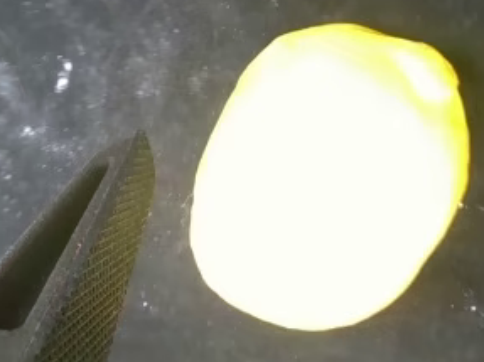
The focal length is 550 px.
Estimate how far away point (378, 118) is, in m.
0.11
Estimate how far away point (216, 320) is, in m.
0.22
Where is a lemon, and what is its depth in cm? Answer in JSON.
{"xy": [329, 175], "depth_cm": 11.2}
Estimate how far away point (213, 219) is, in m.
0.12
